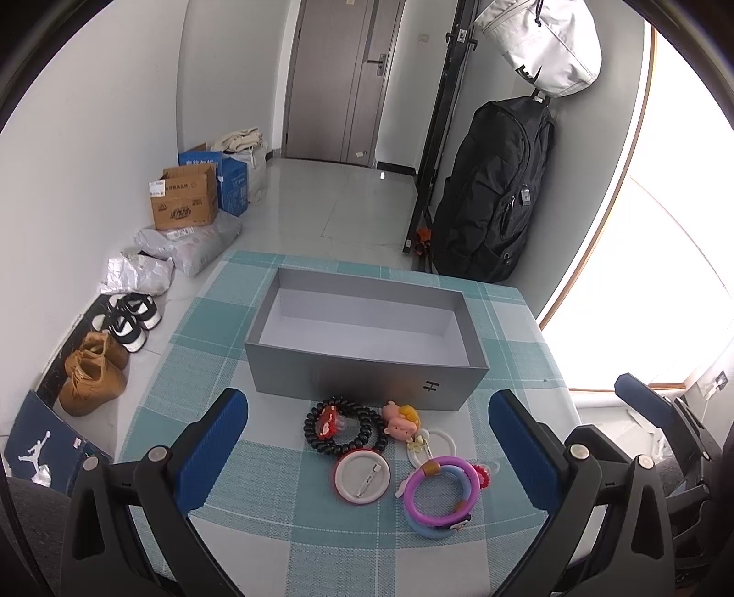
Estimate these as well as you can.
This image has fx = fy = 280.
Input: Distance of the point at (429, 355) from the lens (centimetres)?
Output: about 27.8 centimetres
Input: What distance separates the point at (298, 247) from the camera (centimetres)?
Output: about 116.3 centimetres
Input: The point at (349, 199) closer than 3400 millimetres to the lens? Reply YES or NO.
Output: YES
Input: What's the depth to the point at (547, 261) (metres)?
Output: about 0.451 metres
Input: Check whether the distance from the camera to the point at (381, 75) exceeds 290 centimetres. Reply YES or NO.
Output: NO
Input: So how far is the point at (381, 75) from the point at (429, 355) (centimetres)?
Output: about 244.2 centimetres
